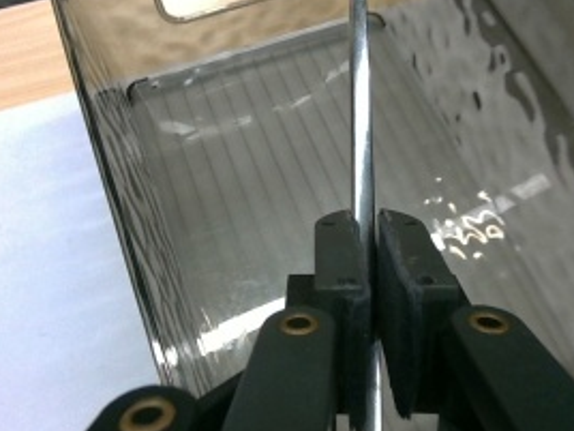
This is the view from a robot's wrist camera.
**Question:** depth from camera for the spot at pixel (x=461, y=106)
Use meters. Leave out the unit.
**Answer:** 0.214

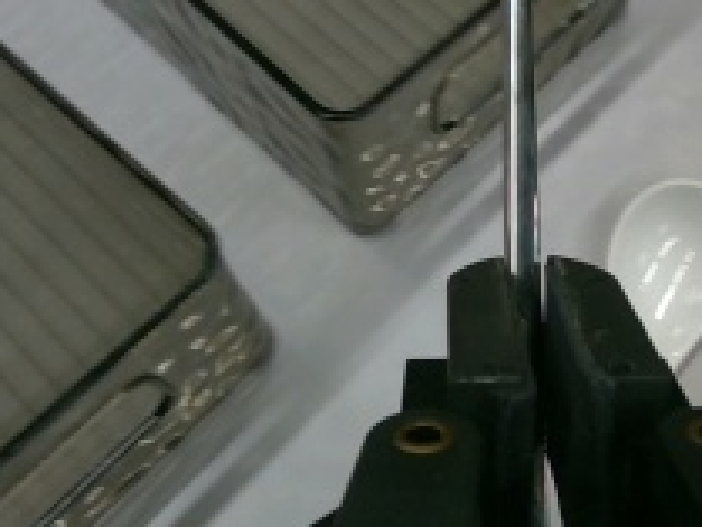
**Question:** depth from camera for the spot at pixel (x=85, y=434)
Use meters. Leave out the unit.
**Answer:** 0.188

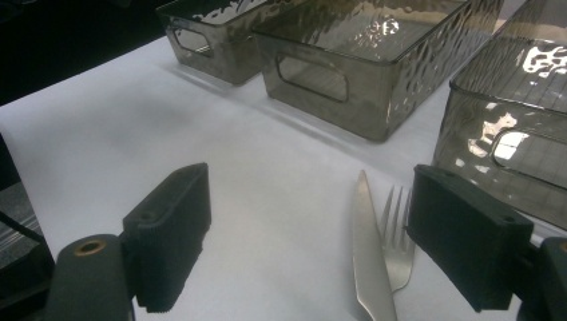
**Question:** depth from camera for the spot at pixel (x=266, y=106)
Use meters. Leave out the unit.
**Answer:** 0.323

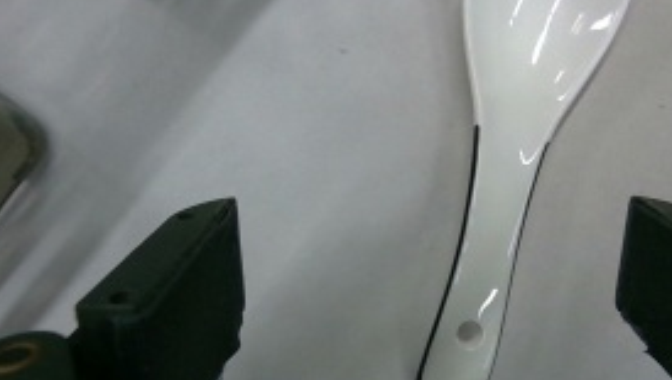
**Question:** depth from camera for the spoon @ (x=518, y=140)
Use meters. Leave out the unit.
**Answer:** 0.134

